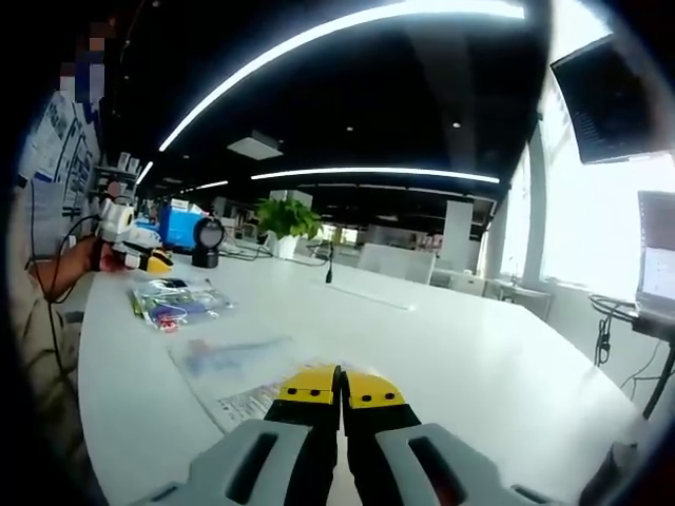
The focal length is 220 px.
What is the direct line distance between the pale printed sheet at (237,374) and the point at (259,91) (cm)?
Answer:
337.8
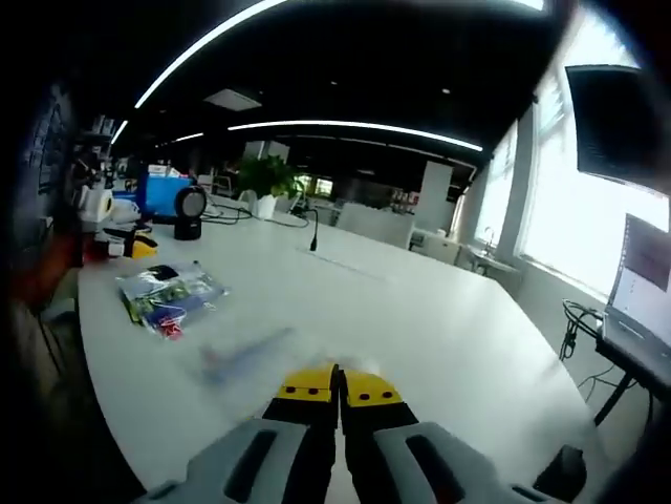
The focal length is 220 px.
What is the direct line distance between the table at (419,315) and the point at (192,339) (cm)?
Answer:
36.1
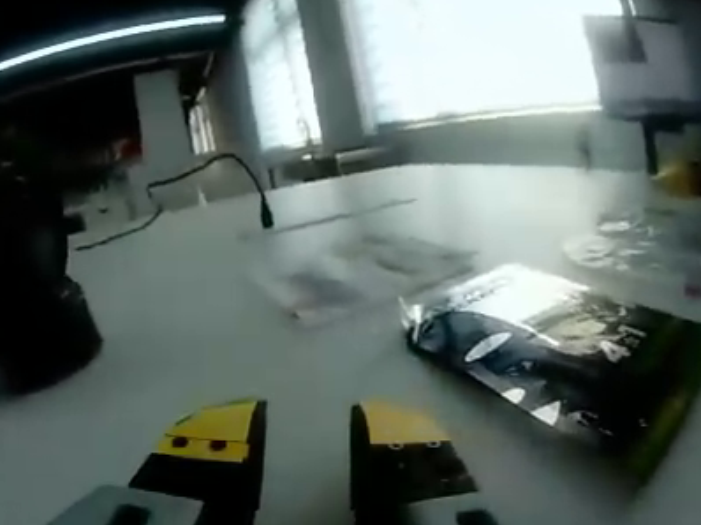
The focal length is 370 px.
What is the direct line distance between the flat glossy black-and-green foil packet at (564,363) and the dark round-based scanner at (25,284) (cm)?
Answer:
27.6
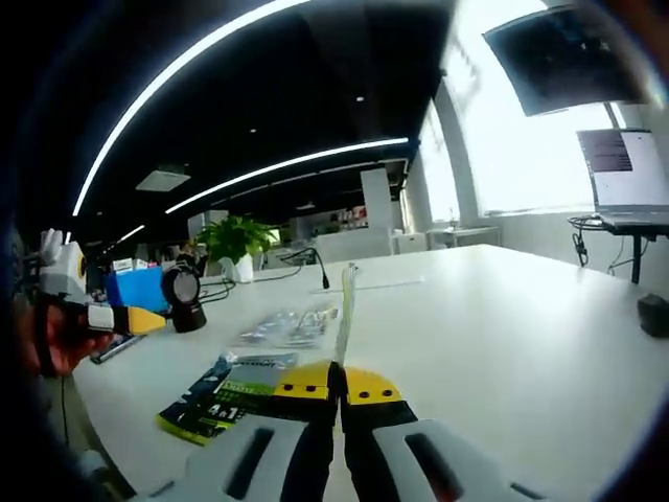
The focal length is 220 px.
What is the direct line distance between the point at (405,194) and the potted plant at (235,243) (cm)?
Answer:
512.0
